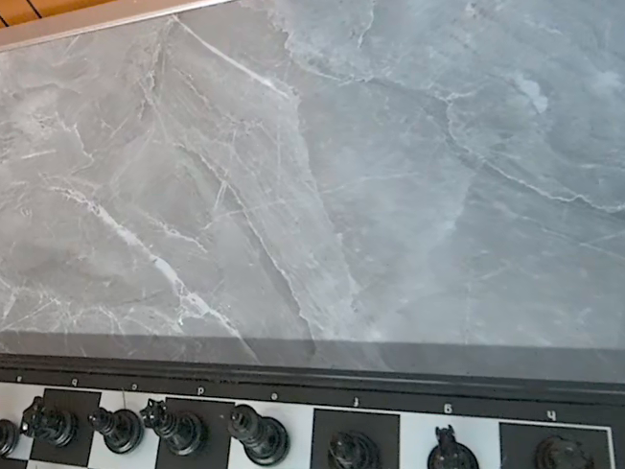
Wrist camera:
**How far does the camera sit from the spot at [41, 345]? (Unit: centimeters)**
35.1 cm.

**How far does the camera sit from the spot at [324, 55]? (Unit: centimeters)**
39.4 cm.

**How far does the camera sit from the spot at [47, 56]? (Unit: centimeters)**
45.3 cm.

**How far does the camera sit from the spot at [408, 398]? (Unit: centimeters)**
28.2 cm.

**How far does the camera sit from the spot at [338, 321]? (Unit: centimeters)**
32.3 cm.

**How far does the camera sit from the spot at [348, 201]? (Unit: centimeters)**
35.0 cm.

